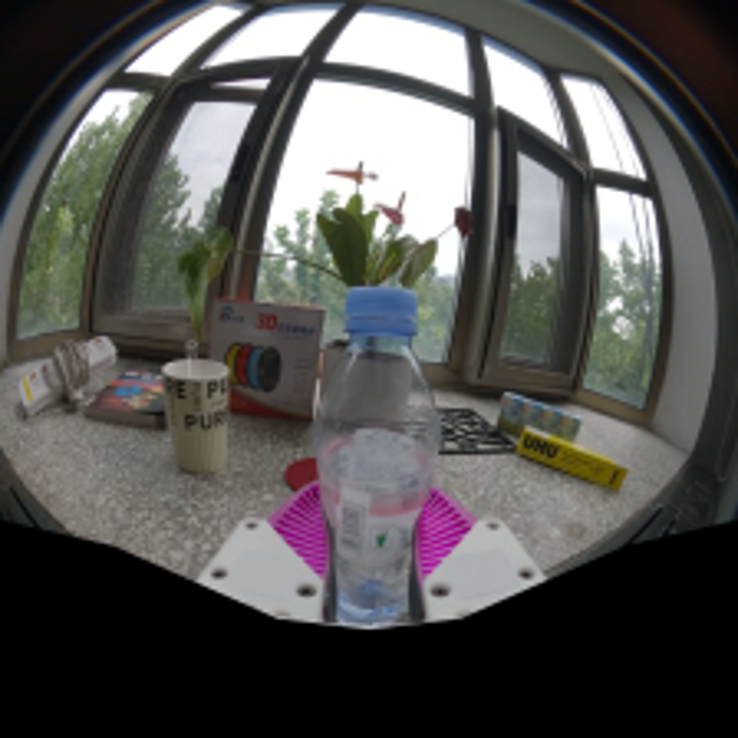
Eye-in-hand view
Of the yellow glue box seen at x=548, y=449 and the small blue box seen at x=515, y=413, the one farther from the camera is the small blue box.
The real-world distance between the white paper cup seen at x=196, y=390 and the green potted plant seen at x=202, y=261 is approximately 26.0 cm.
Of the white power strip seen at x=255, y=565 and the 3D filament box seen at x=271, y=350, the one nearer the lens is the white power strip.
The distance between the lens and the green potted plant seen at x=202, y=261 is 40.5 cm.
